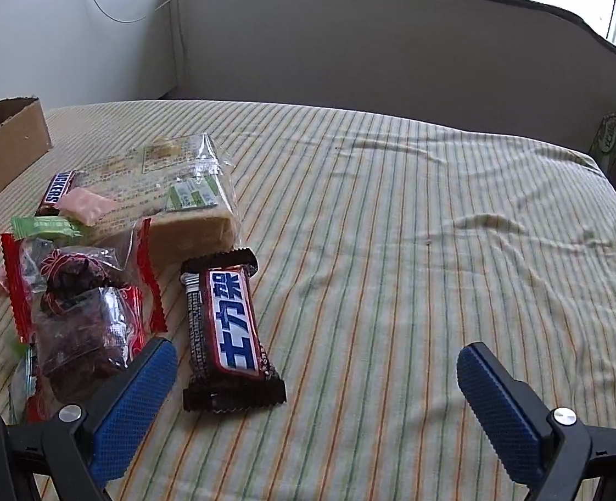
Q: Is the point at x=350, y=333 more in the foreground than the point at x=79, y=348? True or false?
A: False.
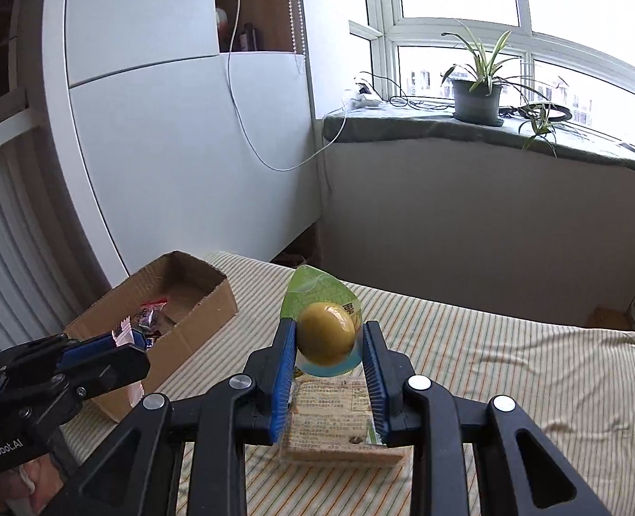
Q: Is the point at x=291, y=136 more in the foreground than the point at x=557, y=338? True or false?
A: False.
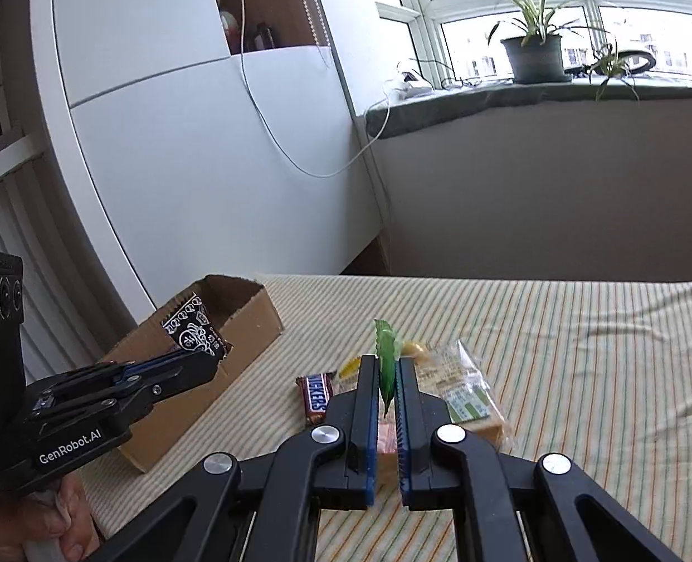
Q: Is the point at x=654, y=337 more in the foreground than the point at x=568, y=292? True or false?
A: True.
